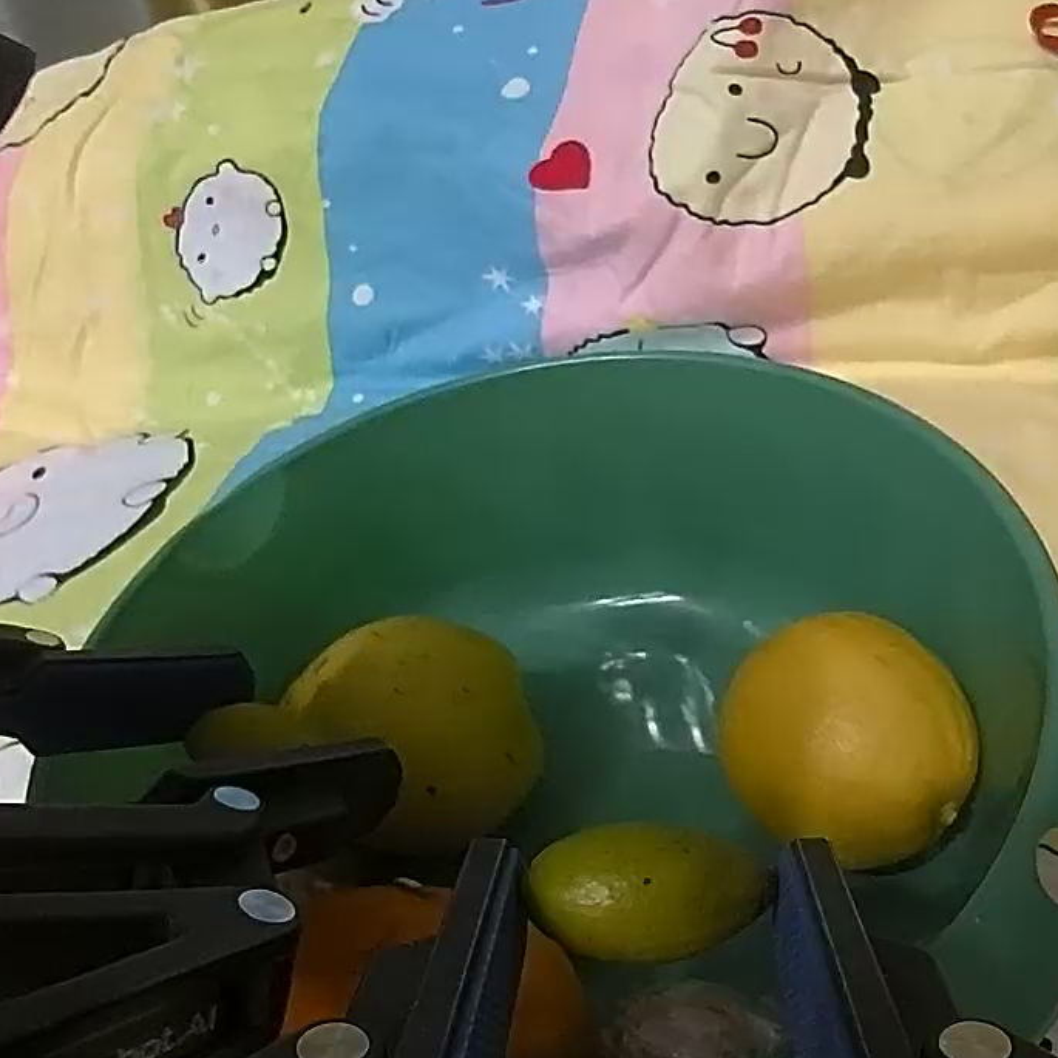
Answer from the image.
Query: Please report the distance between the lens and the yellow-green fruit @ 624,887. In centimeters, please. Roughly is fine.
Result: 11
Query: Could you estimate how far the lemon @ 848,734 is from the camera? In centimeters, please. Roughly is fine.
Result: 18
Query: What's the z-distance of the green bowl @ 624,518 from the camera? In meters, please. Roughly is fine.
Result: 0.26
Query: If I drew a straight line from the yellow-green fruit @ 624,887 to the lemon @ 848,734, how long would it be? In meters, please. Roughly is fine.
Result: 0.08
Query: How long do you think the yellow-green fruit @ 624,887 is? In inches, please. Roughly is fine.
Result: 1
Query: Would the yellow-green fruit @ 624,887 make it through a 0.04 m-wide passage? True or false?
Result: true
